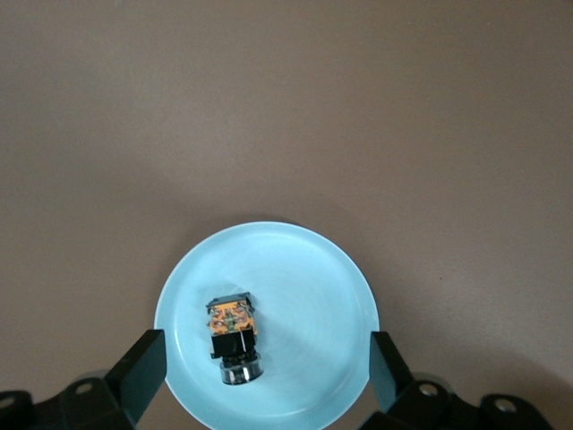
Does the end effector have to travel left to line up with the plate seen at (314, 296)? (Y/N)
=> N
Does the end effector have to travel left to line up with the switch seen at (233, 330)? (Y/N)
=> Y
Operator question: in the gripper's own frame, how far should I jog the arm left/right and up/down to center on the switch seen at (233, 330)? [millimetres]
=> 34 millimetres to the left and 35 millimetres down
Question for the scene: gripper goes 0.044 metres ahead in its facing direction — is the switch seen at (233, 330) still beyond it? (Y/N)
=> Y
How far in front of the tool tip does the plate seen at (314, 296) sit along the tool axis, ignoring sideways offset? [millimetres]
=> about 135 millimetres
